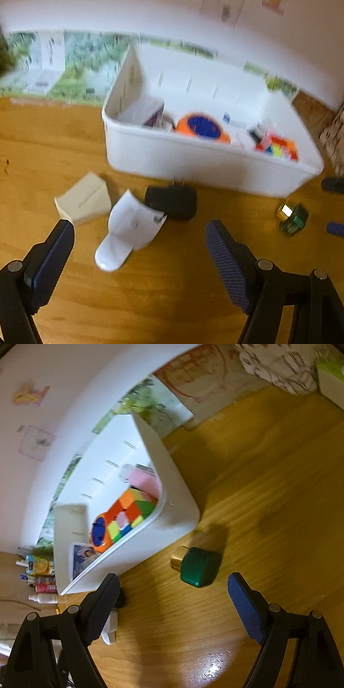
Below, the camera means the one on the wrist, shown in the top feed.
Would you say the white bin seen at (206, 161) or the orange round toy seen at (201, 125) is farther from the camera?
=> the orange round toy
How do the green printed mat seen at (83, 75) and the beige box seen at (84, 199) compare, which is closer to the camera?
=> The closer one is the beige box.
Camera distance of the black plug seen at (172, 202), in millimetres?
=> Roughly 230 millimeters from the viewpoint.
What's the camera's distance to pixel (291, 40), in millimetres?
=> That's 315 millimeters.
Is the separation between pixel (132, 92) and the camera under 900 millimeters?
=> Yep
